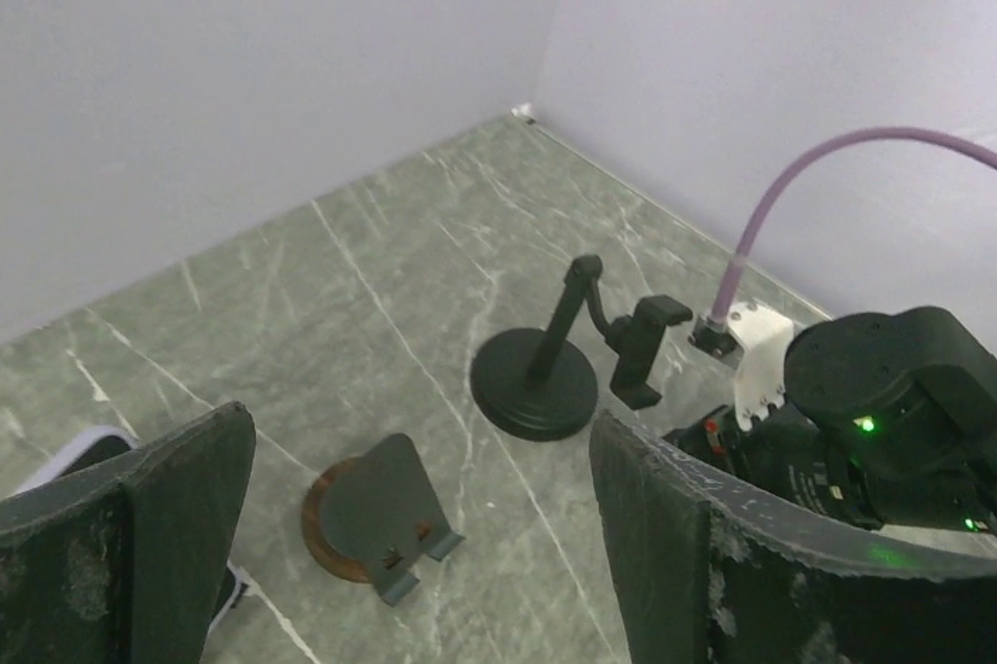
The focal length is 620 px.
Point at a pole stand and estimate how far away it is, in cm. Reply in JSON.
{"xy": [536, 391], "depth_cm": 51.8}
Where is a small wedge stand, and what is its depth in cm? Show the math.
Position in the image: (391, 512)
Edge pixels: (316, 560), (437, 496)
Size in pixels = √((437 − 316)² + (560 − 496)²) = 137 px
Physical size ≈ 9.3 cm
Depth = focal length × physical size ÷ size in pixels = 620 × 9.3 ÷ 137 = 42.1 cm
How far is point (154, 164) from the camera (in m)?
0.495
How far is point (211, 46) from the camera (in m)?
0.470
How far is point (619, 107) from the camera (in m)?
0.770
